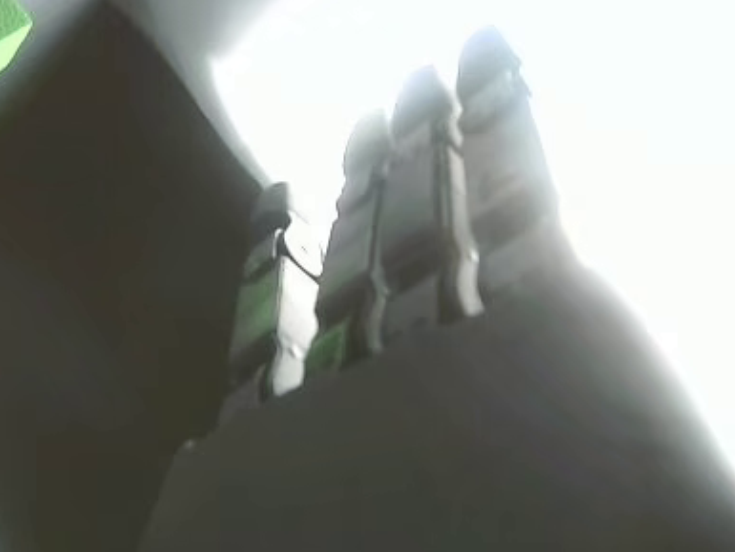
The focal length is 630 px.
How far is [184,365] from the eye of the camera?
0.852 metres

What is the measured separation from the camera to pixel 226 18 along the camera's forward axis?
0.678 meters

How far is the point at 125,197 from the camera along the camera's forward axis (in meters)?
0.861

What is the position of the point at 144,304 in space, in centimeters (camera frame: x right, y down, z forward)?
(-31.0, 4.0, 85.2)

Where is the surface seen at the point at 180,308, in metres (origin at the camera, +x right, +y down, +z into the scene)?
(-0.261, 0.045, 0.859)

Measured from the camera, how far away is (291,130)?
0.736 m

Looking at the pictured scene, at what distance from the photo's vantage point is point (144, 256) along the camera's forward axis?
858mm

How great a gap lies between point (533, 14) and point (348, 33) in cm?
18.3

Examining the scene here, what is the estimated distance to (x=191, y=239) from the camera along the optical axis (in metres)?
0.866

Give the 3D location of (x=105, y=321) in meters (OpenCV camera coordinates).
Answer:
(-0.360, 0.063, 0.841)

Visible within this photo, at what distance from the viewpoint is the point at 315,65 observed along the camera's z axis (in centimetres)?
68.5

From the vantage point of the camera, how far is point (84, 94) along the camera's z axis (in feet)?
2.812

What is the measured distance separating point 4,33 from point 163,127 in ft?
1.861

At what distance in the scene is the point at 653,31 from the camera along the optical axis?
22.67 inches
